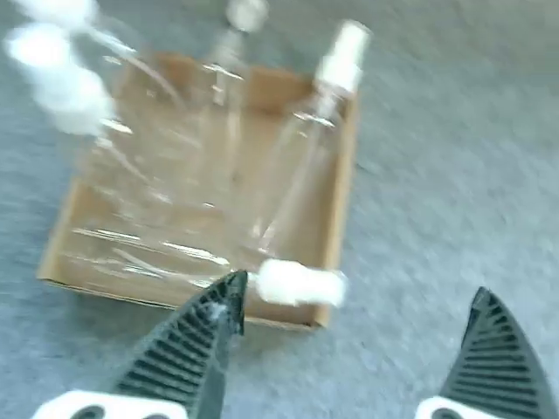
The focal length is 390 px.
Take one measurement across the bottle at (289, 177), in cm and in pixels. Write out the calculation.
Physical size: about 16.6 cm
Opposite edges: (252, 268), (355, 22)
Size in the image = sqrt((355 - 252)^2 + (268 - 22)^2) = 267 px
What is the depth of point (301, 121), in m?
0.289
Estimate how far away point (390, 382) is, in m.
0.230
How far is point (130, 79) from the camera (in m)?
0.258
